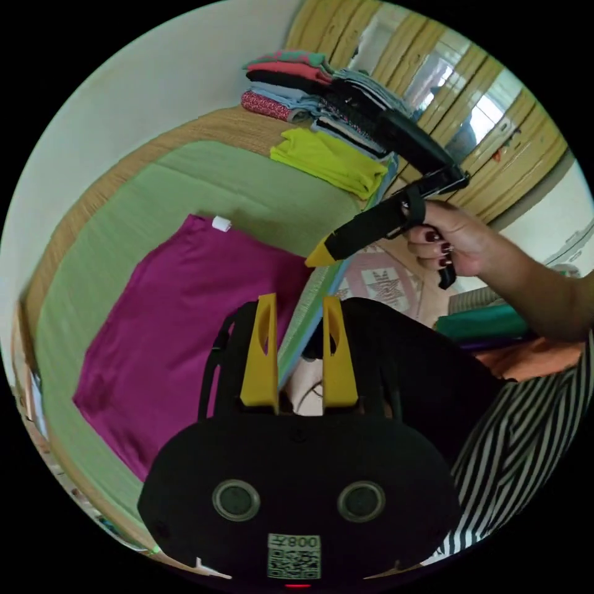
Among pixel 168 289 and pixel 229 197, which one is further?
pixel 229 197

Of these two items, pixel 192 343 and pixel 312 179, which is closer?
pixel 192 343

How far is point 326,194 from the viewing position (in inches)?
21.42

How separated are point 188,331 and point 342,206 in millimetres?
597

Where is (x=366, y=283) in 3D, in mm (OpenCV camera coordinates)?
(510, -151, 1259)

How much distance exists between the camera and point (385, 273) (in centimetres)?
133.7

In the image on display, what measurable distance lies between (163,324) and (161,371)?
0.311ft

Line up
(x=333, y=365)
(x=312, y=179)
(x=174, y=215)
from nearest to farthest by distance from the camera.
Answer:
1. (x=333, y=365)
2. (x=174, y=215)
3. (x=312, y=179)

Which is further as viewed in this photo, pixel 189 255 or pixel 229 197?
pixel 229 197

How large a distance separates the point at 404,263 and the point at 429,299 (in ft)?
1.47

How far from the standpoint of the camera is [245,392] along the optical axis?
0.06 metres

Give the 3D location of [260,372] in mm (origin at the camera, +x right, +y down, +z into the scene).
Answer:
(-17, 31, 72)

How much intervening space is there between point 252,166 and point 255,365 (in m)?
0.70

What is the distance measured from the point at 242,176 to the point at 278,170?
14.0 cm

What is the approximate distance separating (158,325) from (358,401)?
0.39m

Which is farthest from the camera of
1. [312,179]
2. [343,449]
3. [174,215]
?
[312,179]

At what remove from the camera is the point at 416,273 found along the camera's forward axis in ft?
4.75

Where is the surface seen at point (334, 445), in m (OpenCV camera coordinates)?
(0.011, 0.045, 0.043)

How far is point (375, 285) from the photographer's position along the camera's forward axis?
1.28 metres

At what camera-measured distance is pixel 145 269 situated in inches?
12.12

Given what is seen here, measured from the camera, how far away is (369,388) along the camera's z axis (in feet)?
0.22

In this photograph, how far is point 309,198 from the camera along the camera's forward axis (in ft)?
1.72

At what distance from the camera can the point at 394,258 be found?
4.623 feet
